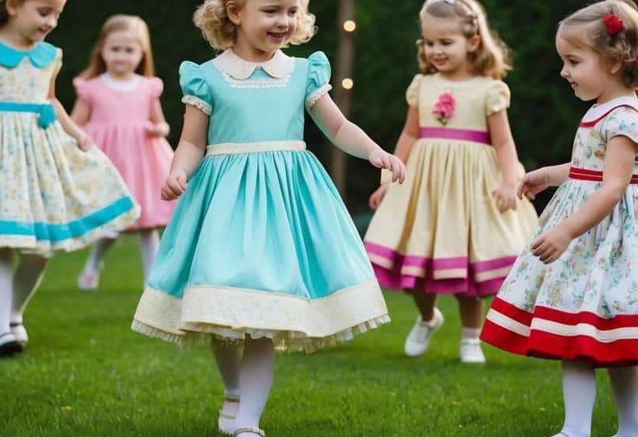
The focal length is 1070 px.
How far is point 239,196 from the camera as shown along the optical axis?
3.21 meters

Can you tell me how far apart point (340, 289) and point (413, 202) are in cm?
196

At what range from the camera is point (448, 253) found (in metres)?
4.87

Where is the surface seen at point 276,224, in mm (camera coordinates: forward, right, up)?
(3176, -127, -17)

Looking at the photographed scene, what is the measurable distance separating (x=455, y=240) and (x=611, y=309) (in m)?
1.86

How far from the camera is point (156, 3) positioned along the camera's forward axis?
11.0 meters

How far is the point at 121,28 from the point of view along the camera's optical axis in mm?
6735

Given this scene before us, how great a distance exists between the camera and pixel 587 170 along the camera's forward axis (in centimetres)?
325

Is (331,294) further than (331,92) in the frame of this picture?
No

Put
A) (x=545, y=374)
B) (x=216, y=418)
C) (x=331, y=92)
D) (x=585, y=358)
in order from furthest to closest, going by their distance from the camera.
(x=331, y=92) > (x=545, y=374) > (x=216, y=418) > (x=585, y=358)

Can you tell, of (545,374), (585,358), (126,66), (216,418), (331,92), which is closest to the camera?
(585,358)

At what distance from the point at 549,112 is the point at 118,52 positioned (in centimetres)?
357

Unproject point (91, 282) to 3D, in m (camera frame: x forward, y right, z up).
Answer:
(7.09, -1.51, -0.42)

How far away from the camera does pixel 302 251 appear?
3189mm

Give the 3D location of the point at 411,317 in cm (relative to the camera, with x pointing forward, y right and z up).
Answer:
(624, 54, -58)

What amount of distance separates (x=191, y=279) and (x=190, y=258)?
5.2 inches

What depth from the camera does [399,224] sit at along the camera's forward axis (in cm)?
500

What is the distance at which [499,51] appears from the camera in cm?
505

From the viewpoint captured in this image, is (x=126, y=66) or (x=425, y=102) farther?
(x=126, y=66)

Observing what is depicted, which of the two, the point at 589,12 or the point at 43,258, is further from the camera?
the point at 43,258

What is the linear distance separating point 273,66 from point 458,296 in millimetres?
2071

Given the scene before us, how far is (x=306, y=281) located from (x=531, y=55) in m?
5.91

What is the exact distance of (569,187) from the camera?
3282 millimetres
